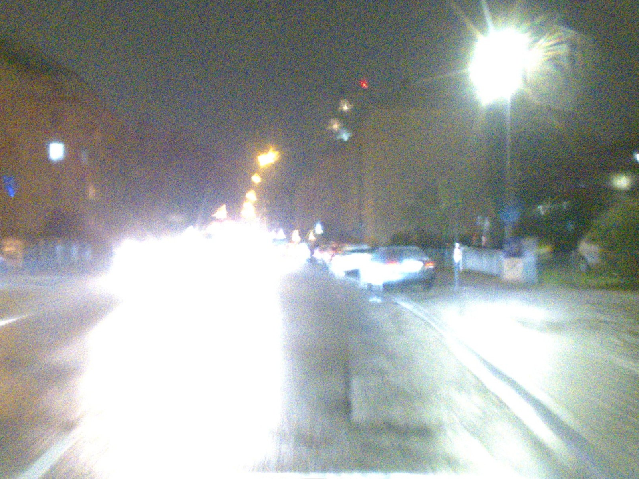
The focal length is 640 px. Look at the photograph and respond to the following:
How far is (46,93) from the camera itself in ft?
195

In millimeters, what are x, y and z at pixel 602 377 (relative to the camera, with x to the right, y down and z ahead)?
(3218, 1499, 7389)

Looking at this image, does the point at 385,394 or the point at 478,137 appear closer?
the point at 385,394

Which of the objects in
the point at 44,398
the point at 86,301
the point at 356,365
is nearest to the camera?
the point at 44,398

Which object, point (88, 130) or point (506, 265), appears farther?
point (88, 130)

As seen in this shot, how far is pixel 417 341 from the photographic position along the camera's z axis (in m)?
10.2

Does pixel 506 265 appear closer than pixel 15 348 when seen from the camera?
No

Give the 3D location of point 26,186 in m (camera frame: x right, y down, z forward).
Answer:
(-26.47, -4.55, 57.84)

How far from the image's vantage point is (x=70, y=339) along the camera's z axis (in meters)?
10.1

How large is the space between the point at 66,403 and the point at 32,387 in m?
0.71

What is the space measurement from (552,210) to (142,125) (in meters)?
32.6

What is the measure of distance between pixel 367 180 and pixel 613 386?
217 feet

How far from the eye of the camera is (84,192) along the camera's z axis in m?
60.3

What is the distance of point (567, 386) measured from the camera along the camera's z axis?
6.88 meters

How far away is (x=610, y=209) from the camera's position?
21405mm

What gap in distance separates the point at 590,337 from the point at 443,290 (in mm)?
10354

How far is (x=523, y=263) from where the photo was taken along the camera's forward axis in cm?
2298

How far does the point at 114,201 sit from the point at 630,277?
66.2 meters

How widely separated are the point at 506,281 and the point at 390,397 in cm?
1909

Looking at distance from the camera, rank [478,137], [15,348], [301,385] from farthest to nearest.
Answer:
[478,137] → [15,348] → [301,385]

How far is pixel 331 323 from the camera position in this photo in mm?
12481

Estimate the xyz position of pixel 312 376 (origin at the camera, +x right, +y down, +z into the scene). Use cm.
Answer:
(-8, 152, 749)

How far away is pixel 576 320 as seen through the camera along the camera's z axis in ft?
45.0
